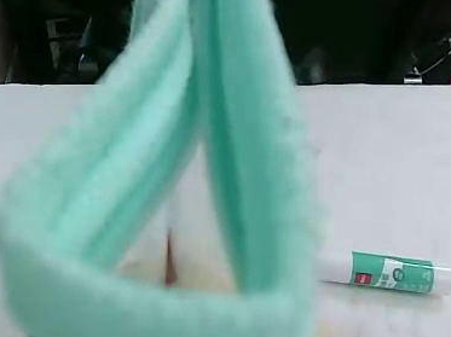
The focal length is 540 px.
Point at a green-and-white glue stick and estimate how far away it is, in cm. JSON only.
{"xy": [395, 273], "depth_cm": 32.7}
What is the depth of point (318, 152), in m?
0.446
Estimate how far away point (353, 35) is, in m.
0.573
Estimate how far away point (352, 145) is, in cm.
45.4
